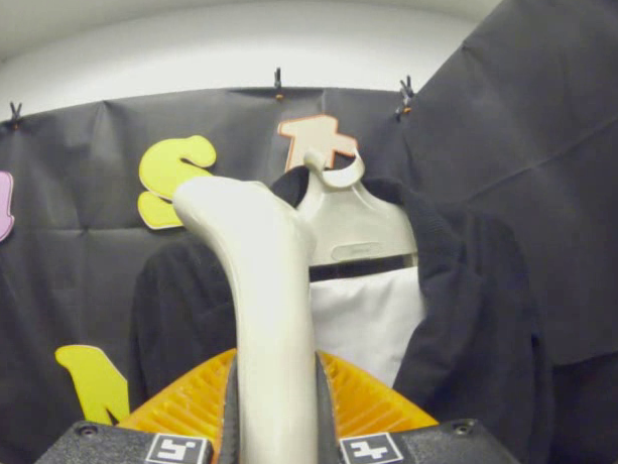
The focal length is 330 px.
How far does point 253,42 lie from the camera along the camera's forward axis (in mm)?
1310

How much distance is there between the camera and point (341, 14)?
1508 millimetres

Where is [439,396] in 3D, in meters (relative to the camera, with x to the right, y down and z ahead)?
(0.105, 0.149, 0.209)

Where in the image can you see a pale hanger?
(352, 222)

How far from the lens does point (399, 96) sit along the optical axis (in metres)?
0.829

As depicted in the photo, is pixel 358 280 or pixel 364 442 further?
pixel 358 280

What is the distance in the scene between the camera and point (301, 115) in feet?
2.523

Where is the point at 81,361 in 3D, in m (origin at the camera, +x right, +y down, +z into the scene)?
(-0.472, 0.325, 0.507)

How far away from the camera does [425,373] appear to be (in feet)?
0.703

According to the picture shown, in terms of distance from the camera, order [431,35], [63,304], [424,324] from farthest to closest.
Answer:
[431,35] > [63,304] > [424,324]

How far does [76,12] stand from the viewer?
1102mm

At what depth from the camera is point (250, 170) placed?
698mm

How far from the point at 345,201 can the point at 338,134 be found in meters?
0.530

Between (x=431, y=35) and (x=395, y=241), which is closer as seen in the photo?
(x=395, y=241)

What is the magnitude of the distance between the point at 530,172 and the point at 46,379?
109.1cm

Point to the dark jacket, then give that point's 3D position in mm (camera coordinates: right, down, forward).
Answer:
[485,328], at (153, 95, 237)

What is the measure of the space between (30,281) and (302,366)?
73.8 centimetres

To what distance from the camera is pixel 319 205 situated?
0.969 ft

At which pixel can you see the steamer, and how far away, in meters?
(265, 338), 0.113 meters

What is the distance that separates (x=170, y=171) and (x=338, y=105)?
470 mm
